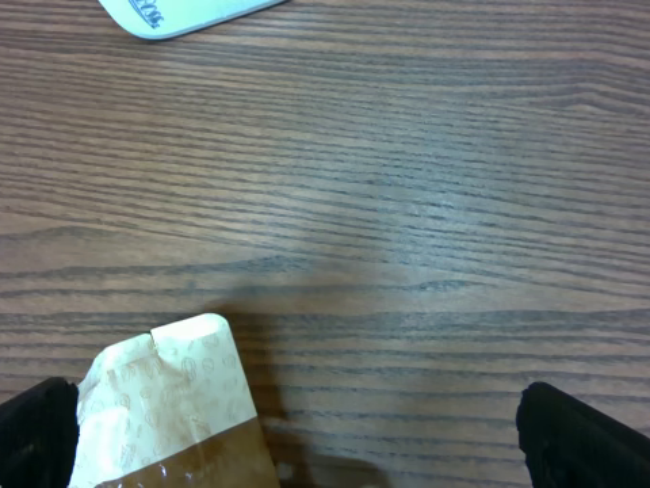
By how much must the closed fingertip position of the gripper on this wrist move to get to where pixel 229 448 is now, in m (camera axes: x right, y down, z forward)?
(-0.031, 0.040, 0.064)

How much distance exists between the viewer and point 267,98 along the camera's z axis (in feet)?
0.655

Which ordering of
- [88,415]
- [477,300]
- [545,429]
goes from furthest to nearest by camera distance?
[477,300] > [88,415] > [545,429]

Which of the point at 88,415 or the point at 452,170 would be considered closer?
the point at 88,415

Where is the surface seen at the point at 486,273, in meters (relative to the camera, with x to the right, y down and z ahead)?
(0.069, 0.012, 0.191)

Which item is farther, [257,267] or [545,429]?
[257,267]

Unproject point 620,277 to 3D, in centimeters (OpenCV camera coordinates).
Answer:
(12.4, 1.4, 18.8)

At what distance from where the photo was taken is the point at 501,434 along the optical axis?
0.612 ft

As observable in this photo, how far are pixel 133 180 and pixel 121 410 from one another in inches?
4.09

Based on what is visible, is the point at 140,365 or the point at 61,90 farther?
the point at 61,90

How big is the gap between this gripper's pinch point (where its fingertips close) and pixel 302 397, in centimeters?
10.2

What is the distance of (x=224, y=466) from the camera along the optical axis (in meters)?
0.157

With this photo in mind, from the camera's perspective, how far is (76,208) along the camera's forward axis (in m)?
0.202

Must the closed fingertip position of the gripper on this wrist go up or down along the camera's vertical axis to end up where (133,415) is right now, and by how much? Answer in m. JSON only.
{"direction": "down", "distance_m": 0.024}

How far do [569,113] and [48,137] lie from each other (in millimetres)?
239

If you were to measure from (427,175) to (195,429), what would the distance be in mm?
138

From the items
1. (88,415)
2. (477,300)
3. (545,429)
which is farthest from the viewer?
(477,300)

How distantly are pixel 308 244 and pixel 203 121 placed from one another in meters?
0.075

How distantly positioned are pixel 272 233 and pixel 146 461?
0.100 metres

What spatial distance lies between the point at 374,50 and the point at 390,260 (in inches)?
3.74

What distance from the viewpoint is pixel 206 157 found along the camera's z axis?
0.200 metres

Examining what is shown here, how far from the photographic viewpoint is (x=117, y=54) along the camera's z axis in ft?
0.672

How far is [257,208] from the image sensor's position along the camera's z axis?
197mm

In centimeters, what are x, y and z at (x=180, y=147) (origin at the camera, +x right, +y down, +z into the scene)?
(-6.7, -4.5, 20.1)

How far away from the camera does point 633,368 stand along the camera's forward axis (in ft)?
0.608

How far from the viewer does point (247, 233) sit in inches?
7.75

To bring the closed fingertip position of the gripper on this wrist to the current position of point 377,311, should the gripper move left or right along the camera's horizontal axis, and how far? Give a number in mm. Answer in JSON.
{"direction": "right", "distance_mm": 26}
